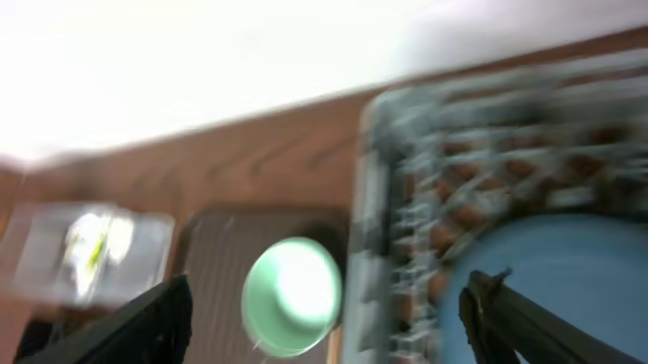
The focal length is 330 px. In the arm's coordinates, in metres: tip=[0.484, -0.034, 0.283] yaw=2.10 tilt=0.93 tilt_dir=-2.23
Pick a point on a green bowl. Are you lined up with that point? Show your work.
Green bowl: pixel (291, 299)
Spot straight below the gripper: (438, 316)
Offset right in the picture ≈ -0.191 m
Offset up in the picture ≈ 0.022 m
Picture right, in the arm's axes = (cos(yaw), sin(yaw)) = (cos(2.10), sin(2.10)) = (-0.505, 0.863)
Picture up, in the arm's axes = (-sin(yaw), cos(yaw)) = (-0.863, -0.505)
Move = offset right · picture right + offset up · picture up = -0.191 · (-0.505, 0.863) + 0.022 · (-0.863, -0.505) = (0.077, -0.176) m
Target = tip + move = (0.484, -0.034) + (0.077, -0.176) = (0.561, -0.210) m
Length of the move = √(0.077² + (-0.176)²) = 0.192 m
Lined up (within 0.02 m)? 0.192 ≥ 0.02, so no
